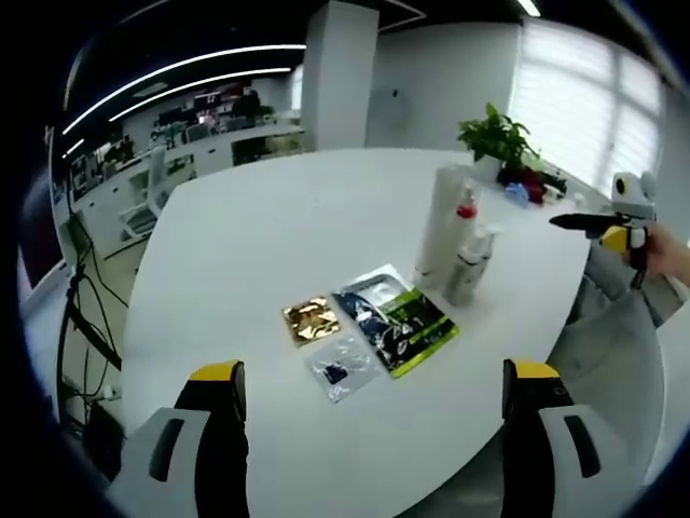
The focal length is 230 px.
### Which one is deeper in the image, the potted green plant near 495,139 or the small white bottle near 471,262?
The potted green plant is farther.

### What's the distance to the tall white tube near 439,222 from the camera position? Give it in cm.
Looks like 27.3 centimetres.

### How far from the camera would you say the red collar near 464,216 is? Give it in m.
The red collar near 464,216 sits about 0.291 metres away.

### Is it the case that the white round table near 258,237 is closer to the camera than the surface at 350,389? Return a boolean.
False

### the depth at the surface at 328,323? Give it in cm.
The camera is 28.7 centimetres from the surface at 328,323.

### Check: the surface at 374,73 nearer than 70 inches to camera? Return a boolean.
False

